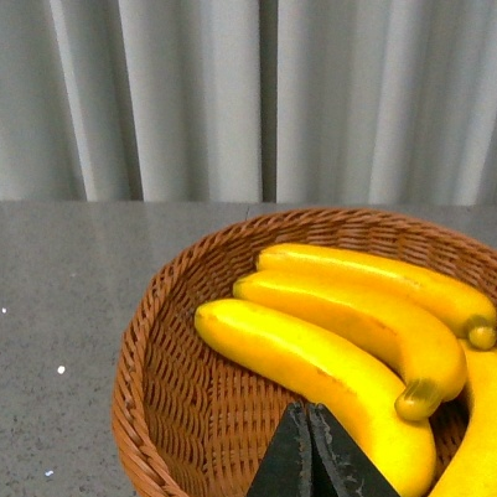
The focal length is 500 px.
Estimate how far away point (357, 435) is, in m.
0.25
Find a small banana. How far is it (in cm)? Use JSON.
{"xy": [466, 310], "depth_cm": 31.4}
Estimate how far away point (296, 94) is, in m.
0.57
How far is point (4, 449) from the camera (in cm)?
29.2
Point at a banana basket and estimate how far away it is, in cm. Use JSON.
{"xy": [196, 418], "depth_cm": 28.8}
